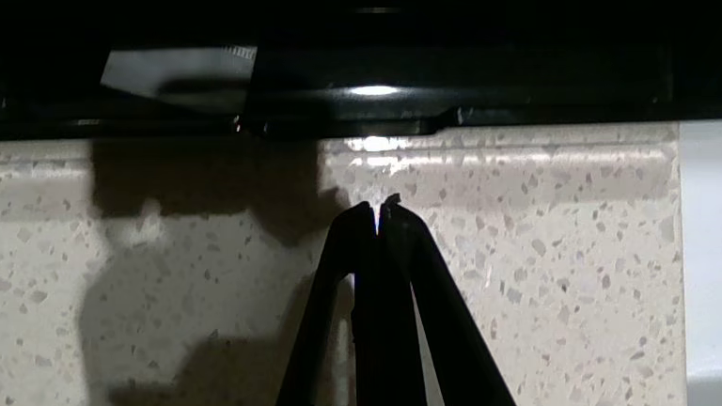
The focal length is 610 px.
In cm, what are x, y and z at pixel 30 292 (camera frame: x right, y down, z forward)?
(-10.1, 2.7, 17.8)

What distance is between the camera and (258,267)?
18.5 centimetres

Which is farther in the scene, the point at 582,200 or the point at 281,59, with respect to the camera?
the point at 582,200

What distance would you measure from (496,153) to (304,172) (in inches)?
2.35

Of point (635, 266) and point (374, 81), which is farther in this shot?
point (635, 266)

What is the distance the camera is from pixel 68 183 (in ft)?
0.591

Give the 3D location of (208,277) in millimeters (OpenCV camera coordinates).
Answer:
(-47, 23, 183)

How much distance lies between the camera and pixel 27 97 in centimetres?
16.5

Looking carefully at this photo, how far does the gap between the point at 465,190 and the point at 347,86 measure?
0.163 feet

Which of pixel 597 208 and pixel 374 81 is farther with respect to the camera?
pixel 597 208

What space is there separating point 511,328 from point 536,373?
0.65 inches

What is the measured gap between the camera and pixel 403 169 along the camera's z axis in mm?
190

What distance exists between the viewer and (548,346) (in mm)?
192

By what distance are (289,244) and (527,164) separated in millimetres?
78

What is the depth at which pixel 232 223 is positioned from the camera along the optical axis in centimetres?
18.5

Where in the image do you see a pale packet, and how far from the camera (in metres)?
(175, 77), 0.168 metres

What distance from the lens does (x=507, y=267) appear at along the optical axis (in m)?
0.192

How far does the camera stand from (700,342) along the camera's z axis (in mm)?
333
